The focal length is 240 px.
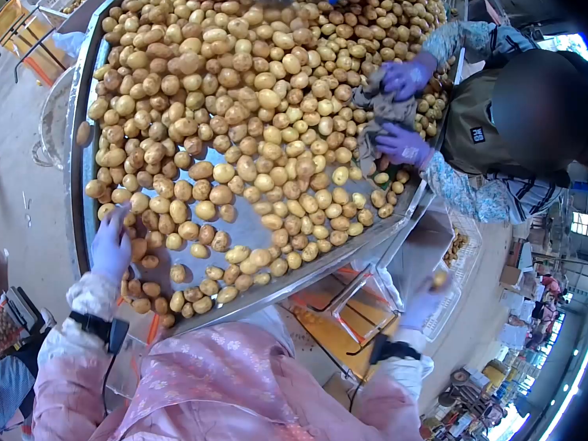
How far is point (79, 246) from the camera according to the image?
1.214ft

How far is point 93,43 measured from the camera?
0.300m

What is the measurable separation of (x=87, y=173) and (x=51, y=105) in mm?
386

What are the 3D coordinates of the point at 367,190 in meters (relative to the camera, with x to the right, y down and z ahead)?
(0.200, -0.078, 0.628)

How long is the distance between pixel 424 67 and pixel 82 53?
0.786 meters

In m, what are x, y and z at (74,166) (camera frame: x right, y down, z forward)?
(-0.458, -0.116, 0.346)

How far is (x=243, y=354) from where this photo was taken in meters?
0.318

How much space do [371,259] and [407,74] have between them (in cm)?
57.8

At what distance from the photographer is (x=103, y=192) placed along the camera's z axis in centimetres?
39.0

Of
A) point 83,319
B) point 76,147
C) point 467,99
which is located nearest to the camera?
point 83,319

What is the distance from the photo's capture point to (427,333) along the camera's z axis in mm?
1210

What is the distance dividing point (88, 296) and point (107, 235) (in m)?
0.118

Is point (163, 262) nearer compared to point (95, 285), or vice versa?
point (95, 285)

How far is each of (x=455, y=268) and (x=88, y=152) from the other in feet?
6.004

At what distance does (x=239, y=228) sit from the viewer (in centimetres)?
55.4

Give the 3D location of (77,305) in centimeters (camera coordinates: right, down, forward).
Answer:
(-34.0, 14.3, 25.4)

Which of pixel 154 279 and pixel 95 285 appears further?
pixel 154 279

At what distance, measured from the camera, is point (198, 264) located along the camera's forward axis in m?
0.548

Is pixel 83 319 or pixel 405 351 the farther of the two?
pixel 405 351

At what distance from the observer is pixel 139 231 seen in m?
0.468

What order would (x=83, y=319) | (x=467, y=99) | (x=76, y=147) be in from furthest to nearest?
(x=467, y=99) > (x=76, y=147) > (x=83, y=319)

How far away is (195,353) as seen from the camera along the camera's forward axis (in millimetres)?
330

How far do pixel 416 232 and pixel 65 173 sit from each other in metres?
1.344
